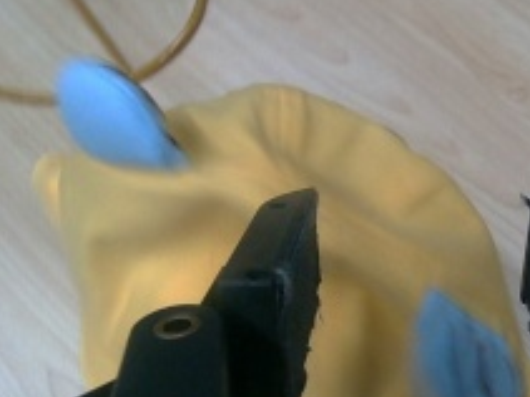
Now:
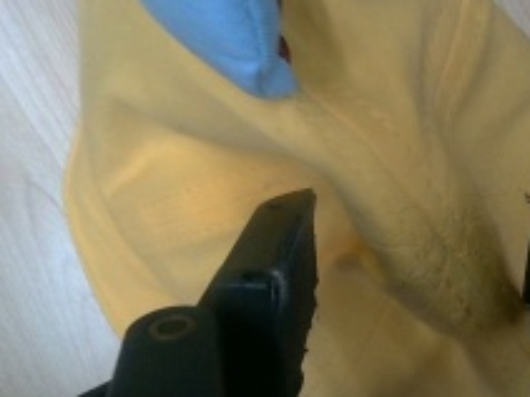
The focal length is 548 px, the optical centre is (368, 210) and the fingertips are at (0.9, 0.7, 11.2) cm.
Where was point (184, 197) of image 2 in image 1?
[163, 293]
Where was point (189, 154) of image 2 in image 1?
[155, 265]
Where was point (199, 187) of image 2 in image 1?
[171, 280]
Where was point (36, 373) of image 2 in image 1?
out of view
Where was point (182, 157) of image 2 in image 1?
[151, 270]
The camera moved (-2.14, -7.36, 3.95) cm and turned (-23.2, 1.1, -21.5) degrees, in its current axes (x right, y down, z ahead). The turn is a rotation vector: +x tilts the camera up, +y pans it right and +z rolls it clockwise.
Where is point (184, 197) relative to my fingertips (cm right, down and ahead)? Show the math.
Match in image 1: (163, 293)
Lens distortion: small
Corrected for the turn = (163, 293) rotated by (23.2, -1.1, 21.5) degrees = (166, -17)
Shift in y = -17 - 197 = -214 px
Pixels from centre = -17 - 210 = -227 px
Depth = (focal length * move down - pixels from centre * move ahead) / shift = (548 * (-7.36) - (-227) * 3.95) / (-214) = (-4033.28 - (-896.65)) / (-214) = -3136.63 / (-214) = 14.7 cm
Right of the camera = (x - centre x) * depth / focal length = (184 - 368) * 14.7 / 548 = -4.9 cm
Down from the camera = (y - centre y) * depth / focal length = (197 - 210) * 14.7 / 548 = -0.3 cm
Offset = (right, down, depth) - fingertips = (-4.9, -0.3, 14.7) - (0.9, 0.7, 11.2) = (-5.8, -1.0, 3.5) cm
Between the fingers? no
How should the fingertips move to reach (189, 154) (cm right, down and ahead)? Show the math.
Match in image 1: (155, 265)
Lens distortion: small
Corrected for the turn = (155, 265) rotated by (23.2, -1.1, 21.5) degrees = (165, -51)
Shift in y = -51 - 154 = -205 px
Pixels from centre = -51 - 210 = -261 px
Depth = (focal length * move down - pixels from centre * move ahead) / shift = (548 * (-7.36) - (-261) * 3.95) / (-205) = (-4033.28 - (-1030.95)) / (-205) = -3002.33 / (-205) = 14.6 cm
Right of the camera = (x - centre x) * depth / focal length = (189 - 368) * 14.6 / 548 = -4.8 cm
Down from the camera = (y - centre y) * depth / focal length = (154 - 210) * 14.6 / 548 = -1.5 cm
Offset = (right, down, depth) - fingertips = (-4.8, -1.5, 14.6) - (0.9, 0.7, 11.2) = (-5.7, -2.2, 3.4) cm
Between the fingers? no
